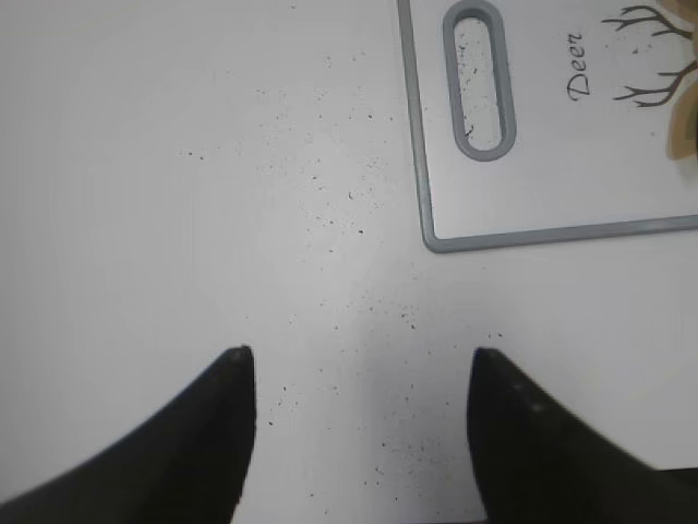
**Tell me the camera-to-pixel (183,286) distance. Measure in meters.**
Approx. 0.370 meters

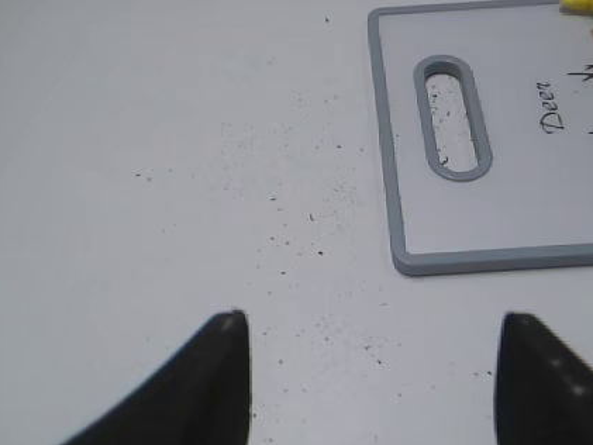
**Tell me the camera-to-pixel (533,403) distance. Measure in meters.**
Approx. 0.097 meters

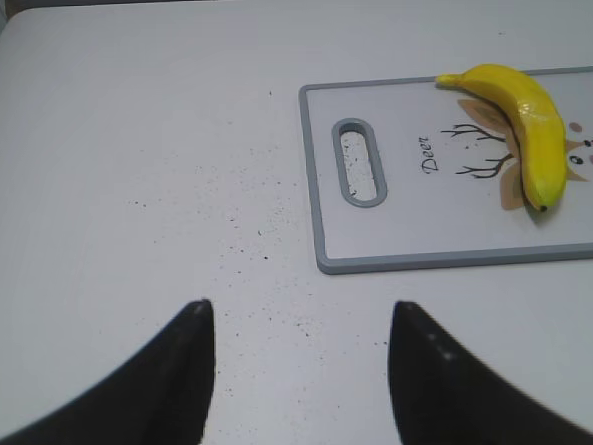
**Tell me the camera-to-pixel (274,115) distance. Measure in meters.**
Approx. 0.494 meters

